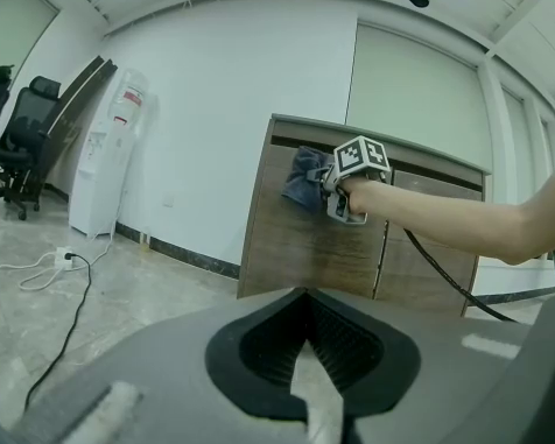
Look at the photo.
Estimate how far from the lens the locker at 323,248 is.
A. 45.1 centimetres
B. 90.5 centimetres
A
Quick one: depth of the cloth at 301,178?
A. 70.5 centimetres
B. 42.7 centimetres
B
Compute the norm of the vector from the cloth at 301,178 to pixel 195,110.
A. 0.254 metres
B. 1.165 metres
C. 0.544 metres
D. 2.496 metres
B
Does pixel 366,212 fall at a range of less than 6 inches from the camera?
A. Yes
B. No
B
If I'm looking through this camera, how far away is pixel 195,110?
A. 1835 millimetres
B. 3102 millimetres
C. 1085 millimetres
C
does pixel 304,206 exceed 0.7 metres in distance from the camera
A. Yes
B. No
B
